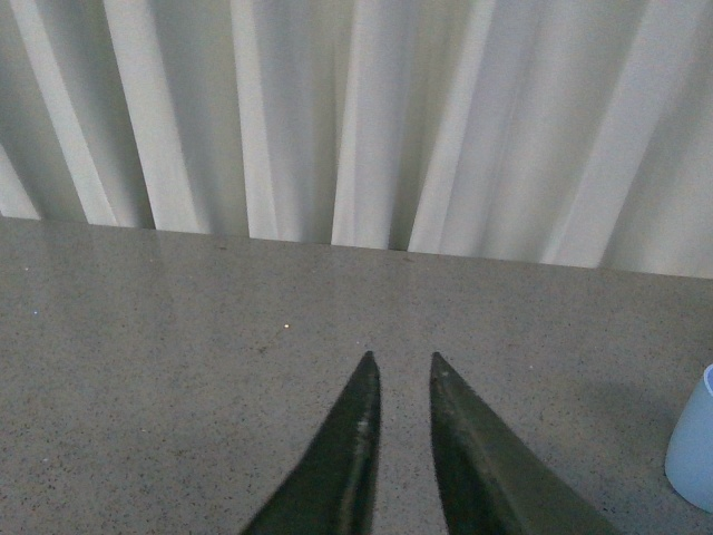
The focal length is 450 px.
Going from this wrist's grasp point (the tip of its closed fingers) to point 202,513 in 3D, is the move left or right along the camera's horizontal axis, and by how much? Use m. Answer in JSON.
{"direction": "left", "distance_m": 0.123}

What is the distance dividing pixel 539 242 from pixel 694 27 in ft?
0.963

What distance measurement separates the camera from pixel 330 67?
0.559 meters

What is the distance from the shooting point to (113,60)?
60.4 cm

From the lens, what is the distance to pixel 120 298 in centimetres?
56.0

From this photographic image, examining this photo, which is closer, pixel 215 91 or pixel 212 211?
pixel 215 91

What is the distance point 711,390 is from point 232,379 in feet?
1.315

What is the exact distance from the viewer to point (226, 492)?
341 mm

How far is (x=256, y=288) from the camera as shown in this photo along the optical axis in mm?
588

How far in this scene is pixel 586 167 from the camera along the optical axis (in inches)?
22.07

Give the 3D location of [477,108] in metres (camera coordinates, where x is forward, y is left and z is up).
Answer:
(0.541, -0.148, 0.202)

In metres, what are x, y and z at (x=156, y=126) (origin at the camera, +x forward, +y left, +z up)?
(0.607, 0.274, 0.203)

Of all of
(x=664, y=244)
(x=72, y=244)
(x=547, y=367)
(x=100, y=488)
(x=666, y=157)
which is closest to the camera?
(x=100, y=488)

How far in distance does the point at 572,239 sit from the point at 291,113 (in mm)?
422

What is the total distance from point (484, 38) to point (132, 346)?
0.511 metres

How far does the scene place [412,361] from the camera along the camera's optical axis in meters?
0.471

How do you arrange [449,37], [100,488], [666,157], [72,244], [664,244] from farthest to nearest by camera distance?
1. [72,244]
2. [664,244]
3. [666,157]
4. [449,37]
5. [100,488]

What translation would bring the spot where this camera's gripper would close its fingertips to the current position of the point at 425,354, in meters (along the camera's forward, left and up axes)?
(0.380, -0.066, -0.066)

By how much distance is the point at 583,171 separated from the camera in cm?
57.1

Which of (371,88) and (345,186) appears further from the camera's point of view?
(345,186)

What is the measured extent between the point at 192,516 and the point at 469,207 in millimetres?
487

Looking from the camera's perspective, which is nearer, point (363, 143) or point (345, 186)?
point (363, 143)

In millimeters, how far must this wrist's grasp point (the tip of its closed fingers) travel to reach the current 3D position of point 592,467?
356

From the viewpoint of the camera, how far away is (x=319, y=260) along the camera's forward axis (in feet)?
2.151

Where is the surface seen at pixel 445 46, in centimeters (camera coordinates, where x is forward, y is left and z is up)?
(51.9, -10.4, 26.7)

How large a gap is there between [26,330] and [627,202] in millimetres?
767

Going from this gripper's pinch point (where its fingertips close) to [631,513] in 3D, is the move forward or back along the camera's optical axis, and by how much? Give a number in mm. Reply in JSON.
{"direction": "forward", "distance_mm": 234}
